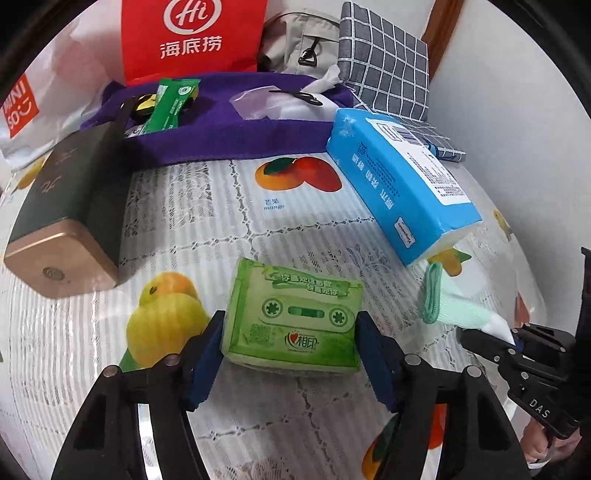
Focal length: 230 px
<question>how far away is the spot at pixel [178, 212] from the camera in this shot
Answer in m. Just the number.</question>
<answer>0.159</answer>
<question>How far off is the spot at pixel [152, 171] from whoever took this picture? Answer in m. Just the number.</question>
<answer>0.176</answer>
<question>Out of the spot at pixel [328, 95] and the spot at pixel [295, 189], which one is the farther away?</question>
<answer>spot at pixel [328, 95]</answer>
